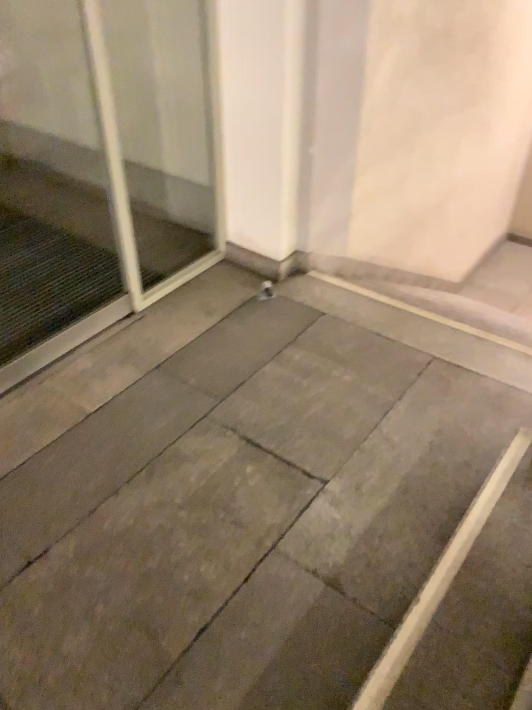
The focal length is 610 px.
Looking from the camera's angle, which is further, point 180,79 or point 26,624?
point 180,79

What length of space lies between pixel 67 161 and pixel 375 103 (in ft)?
6.57

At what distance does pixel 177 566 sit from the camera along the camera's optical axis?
1.87 metres

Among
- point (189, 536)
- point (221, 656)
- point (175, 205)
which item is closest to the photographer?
point (221, 656)

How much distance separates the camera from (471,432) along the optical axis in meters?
2.31

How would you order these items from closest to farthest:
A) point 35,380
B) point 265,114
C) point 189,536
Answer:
point 189,536 → point 35,380 → point 265,114

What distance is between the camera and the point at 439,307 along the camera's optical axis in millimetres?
3431

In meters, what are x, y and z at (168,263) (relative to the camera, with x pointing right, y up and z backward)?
(-0.53, 0.50, -3.33)

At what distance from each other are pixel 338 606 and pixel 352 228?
2526mm

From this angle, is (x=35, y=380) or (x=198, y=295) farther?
(x=198, y=295)

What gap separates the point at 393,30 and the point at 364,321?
1589 mm

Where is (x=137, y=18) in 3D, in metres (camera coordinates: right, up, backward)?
(-0.67, 1.75, -3.16)

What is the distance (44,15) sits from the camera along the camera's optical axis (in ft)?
11.7

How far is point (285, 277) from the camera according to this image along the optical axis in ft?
10.5

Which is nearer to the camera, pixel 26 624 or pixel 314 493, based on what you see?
pixel 26 624

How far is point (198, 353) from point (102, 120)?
1.36m

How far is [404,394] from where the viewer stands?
2472 millimetres

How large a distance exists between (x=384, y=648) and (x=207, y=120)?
2497mm

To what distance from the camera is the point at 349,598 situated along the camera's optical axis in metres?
1.78

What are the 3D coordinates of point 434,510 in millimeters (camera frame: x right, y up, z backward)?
(550, -509, -2016)

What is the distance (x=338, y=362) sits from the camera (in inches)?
103

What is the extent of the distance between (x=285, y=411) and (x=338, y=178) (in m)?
1.60

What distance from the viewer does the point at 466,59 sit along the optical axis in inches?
160
